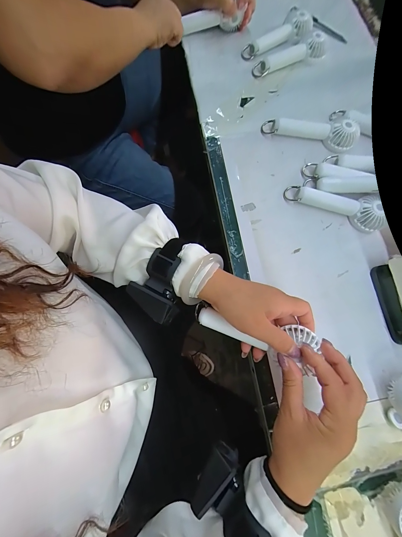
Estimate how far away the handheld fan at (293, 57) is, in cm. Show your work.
Endpoints: (253, 77), (325, 40)
Real span ≈ 15.4 cm
Span in pixels = √((325 - 253)² + (77 - 40)²) = 81 px
Focal length ≈ 230 px
Depth = focal length · real span / span in pixels = 230 · 15.4 / 81 = 43.7 cm
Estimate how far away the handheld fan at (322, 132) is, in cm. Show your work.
Endpoints: (261, 132), (360, 134)
Real span ≈ 17.1 cm
Span in pixels = √((360 - 261)² + (134 - 132)²) = 99 px
Depth = focal length · real span / span in pixels = 230 · 17.1 / 99 = 39.7 cm
